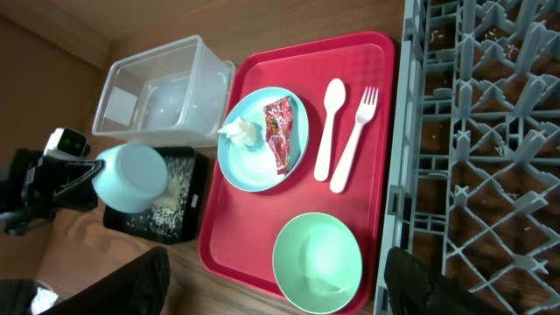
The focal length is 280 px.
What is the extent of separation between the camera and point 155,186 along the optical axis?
0.45 meters

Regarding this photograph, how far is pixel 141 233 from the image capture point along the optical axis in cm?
58.2

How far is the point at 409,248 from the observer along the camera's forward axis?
32.7cm

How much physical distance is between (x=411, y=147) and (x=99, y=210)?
0.75 meters

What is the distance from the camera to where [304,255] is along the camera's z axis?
1.308 feet

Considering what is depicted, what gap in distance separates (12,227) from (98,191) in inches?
6.53

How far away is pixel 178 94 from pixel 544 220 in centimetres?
66.4

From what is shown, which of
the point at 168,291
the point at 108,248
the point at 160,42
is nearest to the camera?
the point at 168,291

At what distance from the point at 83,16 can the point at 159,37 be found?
266 millimetres

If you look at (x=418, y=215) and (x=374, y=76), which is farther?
(x=374, y=76)

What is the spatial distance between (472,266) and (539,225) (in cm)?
7.2

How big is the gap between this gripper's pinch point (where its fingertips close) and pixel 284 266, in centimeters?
30.7

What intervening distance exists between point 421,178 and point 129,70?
0.68m

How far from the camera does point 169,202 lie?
54.4 cm

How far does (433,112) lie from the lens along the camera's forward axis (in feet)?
1.18

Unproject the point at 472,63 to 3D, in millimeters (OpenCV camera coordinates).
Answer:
(217, -103, 311)

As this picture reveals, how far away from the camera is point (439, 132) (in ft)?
1.16

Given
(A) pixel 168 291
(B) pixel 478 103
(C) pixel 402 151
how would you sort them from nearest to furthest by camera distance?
(C) pixel 402 151 → (B) pixel 478 103 → (A) pixel 168 291

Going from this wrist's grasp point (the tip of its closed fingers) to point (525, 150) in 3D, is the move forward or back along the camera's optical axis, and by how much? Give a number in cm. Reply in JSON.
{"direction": "forward", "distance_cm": 17.1}

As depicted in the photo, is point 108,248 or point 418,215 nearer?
point 418,215

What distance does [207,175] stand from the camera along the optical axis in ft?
1.79

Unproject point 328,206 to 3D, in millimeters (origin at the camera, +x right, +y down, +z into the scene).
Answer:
(73, 71, 404)

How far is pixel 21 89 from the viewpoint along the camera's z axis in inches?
30.86

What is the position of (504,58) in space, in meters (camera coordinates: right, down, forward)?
(0.263, -0.114, 0.325)

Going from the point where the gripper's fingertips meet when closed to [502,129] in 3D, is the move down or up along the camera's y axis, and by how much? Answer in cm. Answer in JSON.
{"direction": "up", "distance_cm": 6.5}

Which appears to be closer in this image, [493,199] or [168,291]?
[493,199]

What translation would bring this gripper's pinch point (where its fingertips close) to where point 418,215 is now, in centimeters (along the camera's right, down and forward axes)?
(16.7, 3.5, 23.8)
